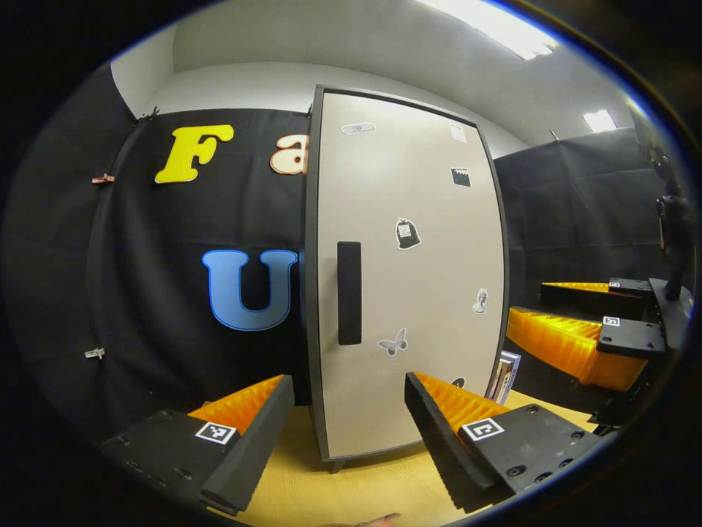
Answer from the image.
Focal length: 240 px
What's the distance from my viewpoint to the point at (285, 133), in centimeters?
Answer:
83.6
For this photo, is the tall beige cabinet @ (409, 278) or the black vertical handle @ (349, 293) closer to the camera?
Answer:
black vertical handle
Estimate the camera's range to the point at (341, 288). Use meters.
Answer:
0.302
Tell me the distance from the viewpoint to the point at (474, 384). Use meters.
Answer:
0.376
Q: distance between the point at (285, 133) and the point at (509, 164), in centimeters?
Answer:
131.8
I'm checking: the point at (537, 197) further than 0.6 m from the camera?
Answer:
yes
